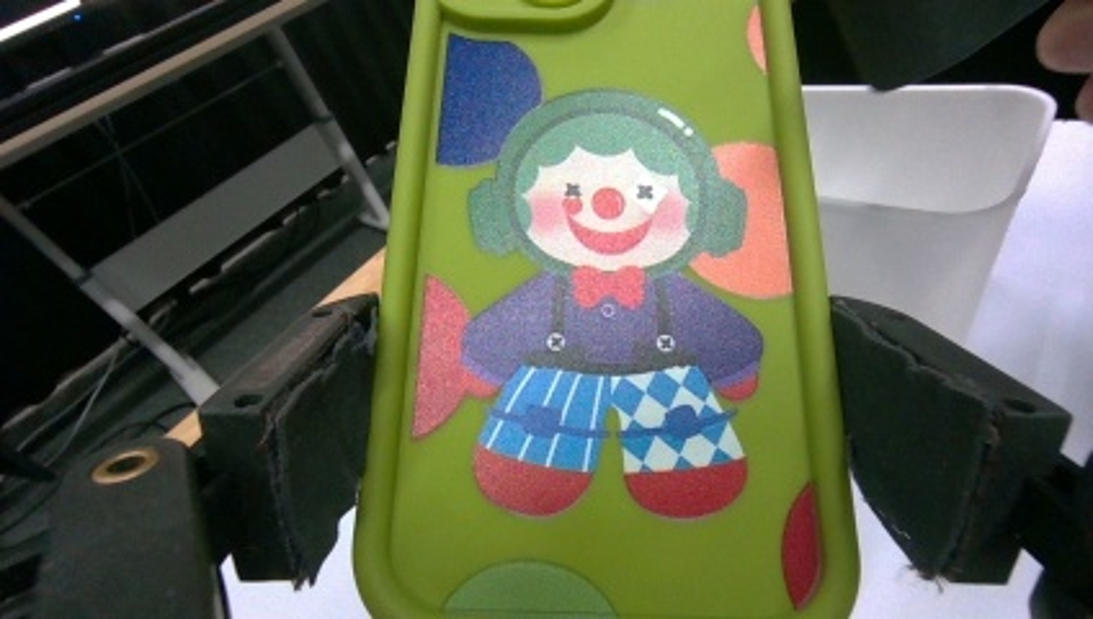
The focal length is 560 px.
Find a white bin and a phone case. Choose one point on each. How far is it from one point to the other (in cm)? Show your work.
White bin: at (924, 148), depth ≈ 27.0 cm
Phone case: at (604, 473), depth ≈ 7.9 cm
Gap across the image ≈ 20.4 cm
Depth gap = 27.0 - 7.9 = 19.1 cm
Total distance = sqrt(gap across the image^2 + depth gap^2) = sqrt(20.4^2 + 19.1^2) = 27.9 cm
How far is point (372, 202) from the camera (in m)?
1.820
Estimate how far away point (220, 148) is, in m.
1.747
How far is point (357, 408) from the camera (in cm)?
7.6
